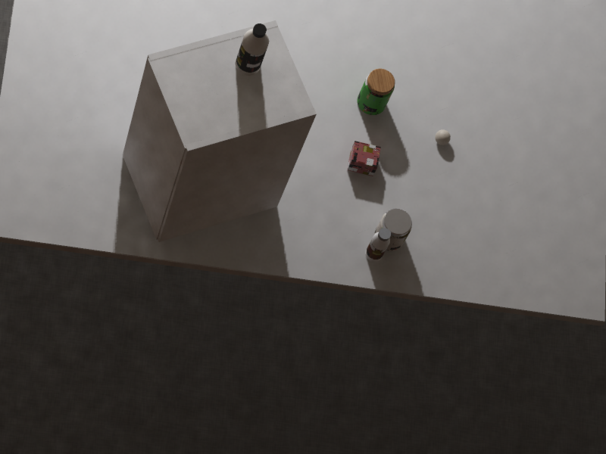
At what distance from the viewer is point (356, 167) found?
5497 mm

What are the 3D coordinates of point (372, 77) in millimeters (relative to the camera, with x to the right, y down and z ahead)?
(175, -379, 5496)

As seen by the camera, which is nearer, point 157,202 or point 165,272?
point 157,202

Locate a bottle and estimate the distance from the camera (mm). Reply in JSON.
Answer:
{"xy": [252, 50], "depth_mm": 4876}

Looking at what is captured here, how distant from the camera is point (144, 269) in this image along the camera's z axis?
6.255 m

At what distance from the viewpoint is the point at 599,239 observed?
219.44 inches

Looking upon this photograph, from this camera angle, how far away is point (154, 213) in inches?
208.15

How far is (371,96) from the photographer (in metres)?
5.508

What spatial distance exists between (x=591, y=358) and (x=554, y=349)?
11.4 cm

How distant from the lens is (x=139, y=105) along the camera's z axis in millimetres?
5133

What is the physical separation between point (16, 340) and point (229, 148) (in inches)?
54.86

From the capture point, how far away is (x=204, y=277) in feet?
20.603

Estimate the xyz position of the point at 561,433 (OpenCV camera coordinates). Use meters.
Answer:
(0.749, 0.598, 6.290)

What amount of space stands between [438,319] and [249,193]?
1.257 meters

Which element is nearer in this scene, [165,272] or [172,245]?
[172,245]

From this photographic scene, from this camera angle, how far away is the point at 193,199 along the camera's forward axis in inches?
203.42

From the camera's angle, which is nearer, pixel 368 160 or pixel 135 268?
pixel 368 160

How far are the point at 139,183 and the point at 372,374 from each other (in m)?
1.217
